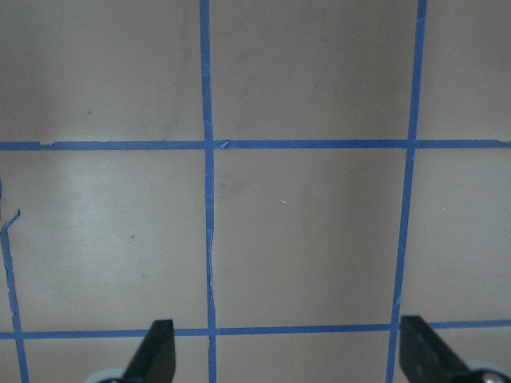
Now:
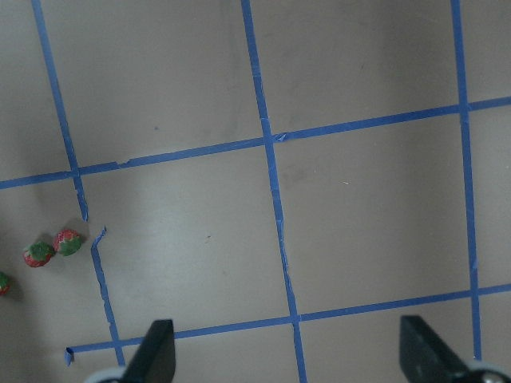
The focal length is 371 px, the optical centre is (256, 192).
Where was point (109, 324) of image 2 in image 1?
[12, 314]
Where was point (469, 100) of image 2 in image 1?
[417, 137]
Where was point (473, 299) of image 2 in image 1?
[391, 333]
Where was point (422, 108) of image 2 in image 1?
[371, 138]
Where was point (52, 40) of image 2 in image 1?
out of view
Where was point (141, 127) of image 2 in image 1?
[72, 109]
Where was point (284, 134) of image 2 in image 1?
[227, 141]
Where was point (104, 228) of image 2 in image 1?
[18, 212]
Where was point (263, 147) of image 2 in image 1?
[202, 151]
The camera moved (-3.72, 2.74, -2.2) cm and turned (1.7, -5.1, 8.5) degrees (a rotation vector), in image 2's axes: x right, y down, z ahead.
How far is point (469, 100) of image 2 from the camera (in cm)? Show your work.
Same point in image 1: (417, 137)
Lens distortion: small
Without the rotation = (417, 137) rotated by (-1.7, 5.1, -8.5) degrees = (447, 120)
Parallax in x = 447 - 469 = -22 px
Pixels from centre = 447 - 256 = 191 px
Depth = (focal length * move right - pixels from centre * move ahead) / parallax = (371 * (-3.72) - 191 * (-2.2)) / (-22) = (-1380.12 - (-420.2)) / (-22) = -959.92 / (-22) = 43.6 cm
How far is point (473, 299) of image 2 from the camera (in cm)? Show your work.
Same point in image 1: (391, 333)
Lens distortion: small
Without the rotation = (391, 333) rotated by (-1.7, 5.1, -8.5) degrees = (453, 326)
Parallax in y = 326 - 299 = 27 px
Pixels from centre = 326 - 192 = 134 px
Depth = (focal length * move down - pixels from centre * move ahead) / parallax = (371 * 2.74 - 134 * (-2.2)) / 27 = (1016.54 - (-294.8)) / 27 = 1311.34 / 27 = 48.6 cm
